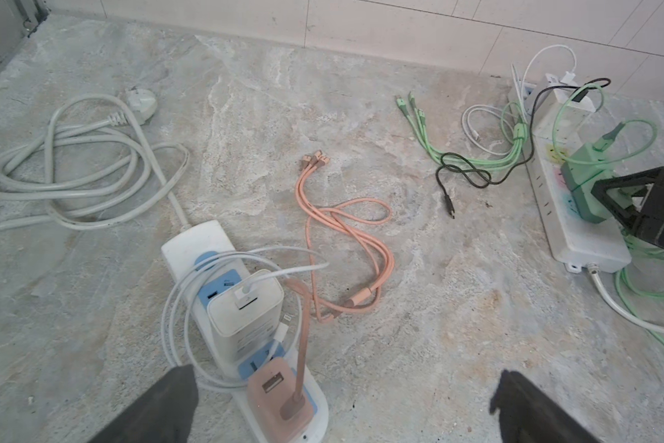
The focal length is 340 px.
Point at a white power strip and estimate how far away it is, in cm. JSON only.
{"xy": [586, 243], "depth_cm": 38.2}
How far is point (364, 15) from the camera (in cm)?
55.9
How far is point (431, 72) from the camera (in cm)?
58.7
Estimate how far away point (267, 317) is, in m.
0.22
